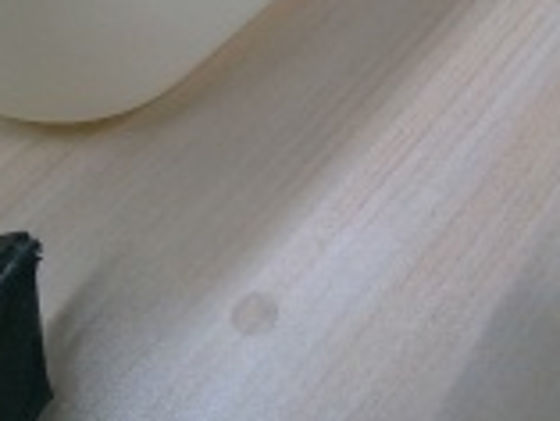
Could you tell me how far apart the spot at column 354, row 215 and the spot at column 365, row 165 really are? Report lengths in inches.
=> 0.4 inches
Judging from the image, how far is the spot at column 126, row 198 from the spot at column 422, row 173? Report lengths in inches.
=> 1.8 inches
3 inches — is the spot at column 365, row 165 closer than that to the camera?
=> Nope
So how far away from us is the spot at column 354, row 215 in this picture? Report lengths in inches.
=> 4.6 inches
